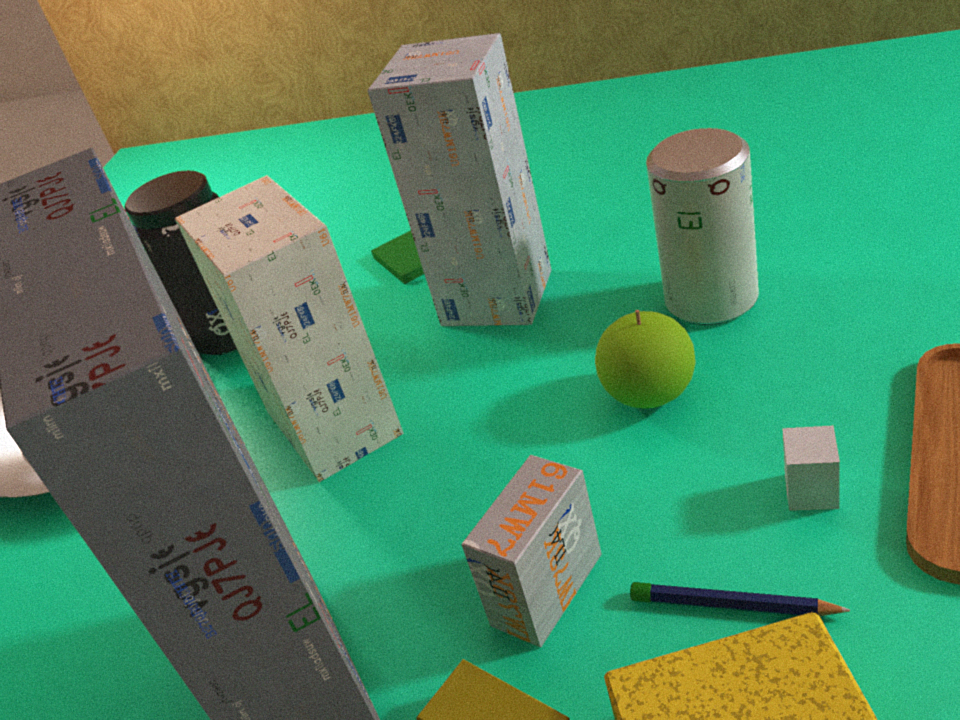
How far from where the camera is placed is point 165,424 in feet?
0.95

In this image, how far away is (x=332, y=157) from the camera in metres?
1.05

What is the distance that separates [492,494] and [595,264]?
249mm

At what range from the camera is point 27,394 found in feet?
0.91

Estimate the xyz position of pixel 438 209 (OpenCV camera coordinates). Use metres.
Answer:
(-0.029, -0.106, 0.692)

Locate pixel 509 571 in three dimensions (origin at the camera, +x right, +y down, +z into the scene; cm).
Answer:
(1.4, 10.4, 48.2)

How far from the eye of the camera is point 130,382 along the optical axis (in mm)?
278

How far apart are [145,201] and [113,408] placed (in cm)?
49.6

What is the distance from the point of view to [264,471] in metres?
0.68

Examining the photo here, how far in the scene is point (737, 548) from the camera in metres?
0.54

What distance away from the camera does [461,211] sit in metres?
0.69

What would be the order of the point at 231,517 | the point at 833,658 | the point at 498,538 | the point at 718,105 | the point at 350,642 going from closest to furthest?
1. the point at 231,517
2. the point at 833,658
3. the point at 498,538
4. the point at 350,642
5. the point at 718,105

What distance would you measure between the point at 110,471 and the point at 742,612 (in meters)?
0.34

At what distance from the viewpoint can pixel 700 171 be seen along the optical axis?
61.8 cm

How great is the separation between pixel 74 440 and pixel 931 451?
46.3 cm

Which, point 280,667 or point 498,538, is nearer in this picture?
point 280,667

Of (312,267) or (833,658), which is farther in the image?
(312,267)
